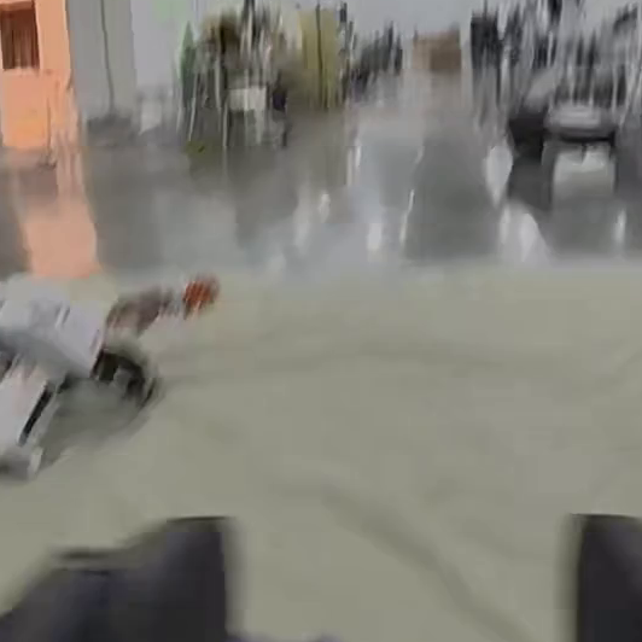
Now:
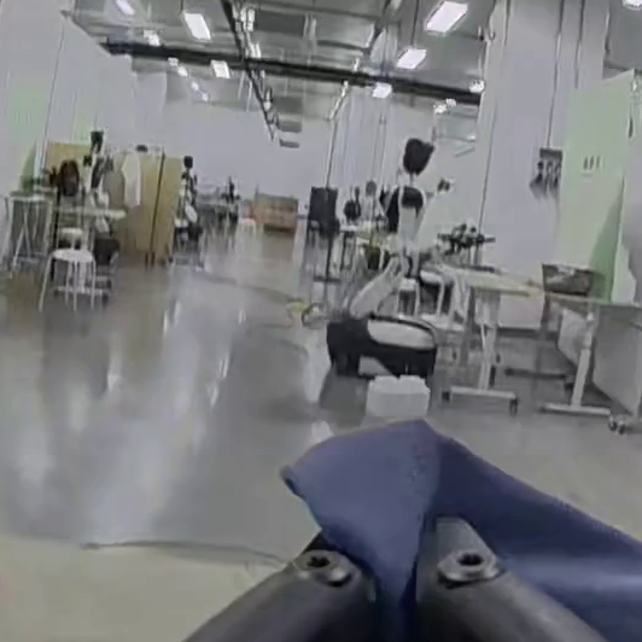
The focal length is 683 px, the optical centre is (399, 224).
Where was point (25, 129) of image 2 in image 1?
[177, 11]
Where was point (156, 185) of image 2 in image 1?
[315, 35]
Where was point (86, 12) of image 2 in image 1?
out of view
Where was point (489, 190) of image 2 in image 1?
out of view
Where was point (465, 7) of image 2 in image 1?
out of view
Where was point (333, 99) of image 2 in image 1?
out of view
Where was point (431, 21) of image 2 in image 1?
out of view
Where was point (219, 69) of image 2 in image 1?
out of view
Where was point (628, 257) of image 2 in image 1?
out of view
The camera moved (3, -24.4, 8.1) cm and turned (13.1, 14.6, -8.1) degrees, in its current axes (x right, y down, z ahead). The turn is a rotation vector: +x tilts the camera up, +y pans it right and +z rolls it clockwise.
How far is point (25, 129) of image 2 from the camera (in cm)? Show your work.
Same point in image 1: (177, 11)
Lens distortion: too large to triangulate
Estimated depth ~ 656.6 cm
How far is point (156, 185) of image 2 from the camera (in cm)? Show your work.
Same point in image 1: (315, 35)
Lens distortion: too large to triangulate
Estimated depth ~ 689.2 cm
